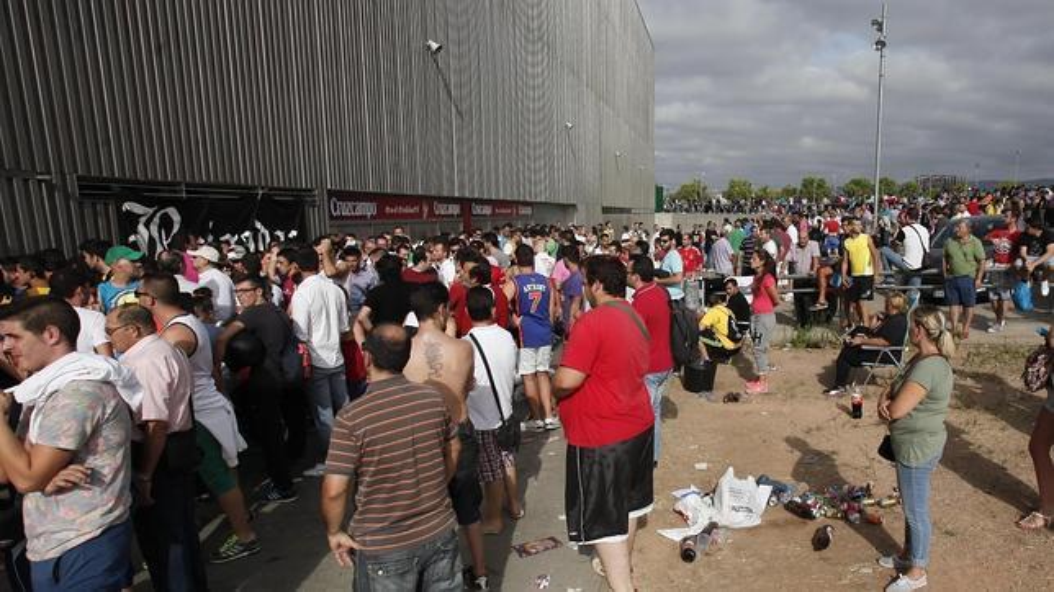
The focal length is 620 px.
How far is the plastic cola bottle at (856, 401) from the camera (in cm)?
640.8
